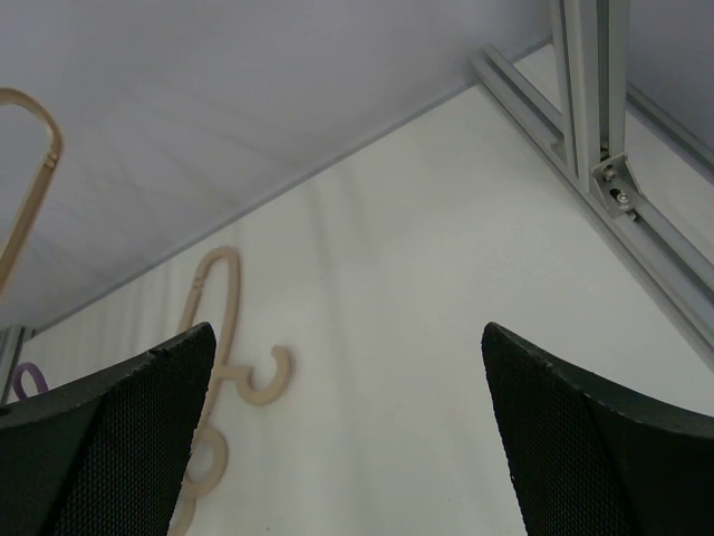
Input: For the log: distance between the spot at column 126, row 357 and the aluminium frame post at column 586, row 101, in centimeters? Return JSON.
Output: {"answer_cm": 72.7}
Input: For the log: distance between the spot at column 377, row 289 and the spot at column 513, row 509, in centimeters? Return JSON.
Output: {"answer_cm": 28.0}
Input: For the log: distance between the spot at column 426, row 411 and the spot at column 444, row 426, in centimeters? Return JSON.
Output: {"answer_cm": 2.4}
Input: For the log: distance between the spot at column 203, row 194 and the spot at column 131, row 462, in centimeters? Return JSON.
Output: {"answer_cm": 70.2}
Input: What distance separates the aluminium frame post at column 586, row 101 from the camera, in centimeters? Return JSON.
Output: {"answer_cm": 36.3}
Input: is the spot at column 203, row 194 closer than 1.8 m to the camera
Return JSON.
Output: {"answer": true}
